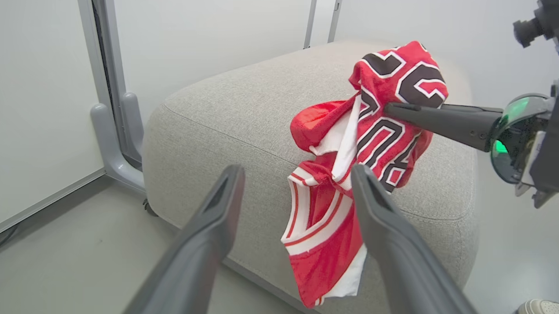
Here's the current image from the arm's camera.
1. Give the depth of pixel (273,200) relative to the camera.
It's roughly 385 millimetres from the lens.
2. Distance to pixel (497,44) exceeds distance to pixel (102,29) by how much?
Roughly 402 millimetres farther from the camera.
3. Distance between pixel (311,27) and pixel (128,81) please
Just about 1028 millimetres.
